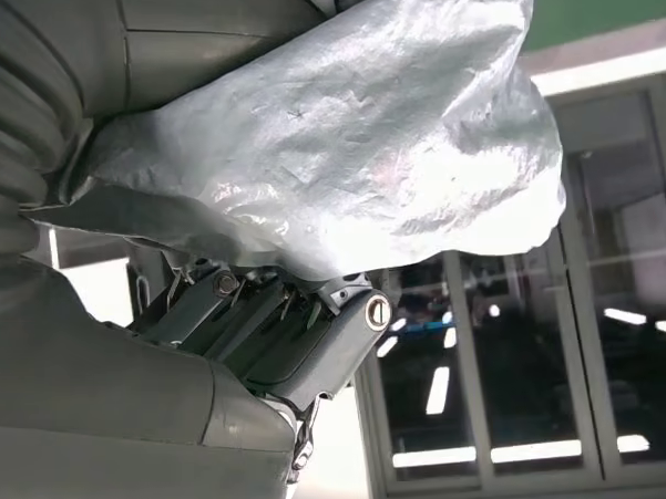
From where this photo was taken, how far away is the spot at pixel x=602, y=454?
A. 3.25 m B. 5.56 m C. 9.51 m D. 1.90 m

D

Find the depth of the spot at pixel x=541, y=356.
A. 1.36 m B. 2.94 m C. 4.32 m D. 2.00 m

D

How far does the spot at pixel x=663, y=281 lie from the point of view of this shot?
A. 1.06 m B. 5.40 m C. 1.82 m D. 3.14 m

C

Report the depth value at the spot at pixel x=543, y=393.
A. 0.68 m B. 1.17 m C. 2.00 m D. 3.42 m

C

1.2 m: is the spot at pixel x=381, y=453 farther than that from the camera?
A. Yes B. No

A

Estimate the real-world distance between the spot at pixel x=381, y=453 and the spot at pixel x=389, y=490.
A. 0.09 m B. 0.05 m C. 0.16 m

C

From the viewpoint of this shot, is the spot at pixel x=389, y=490 under 1 m away?
A. Yes B. No

B

